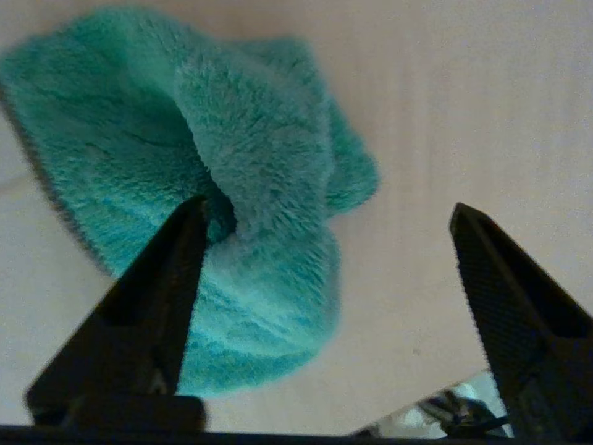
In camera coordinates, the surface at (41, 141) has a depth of 154 millimeters.
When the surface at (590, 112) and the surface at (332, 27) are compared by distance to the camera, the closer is the surface at (332, 27).
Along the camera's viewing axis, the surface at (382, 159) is 227 millimeters out.
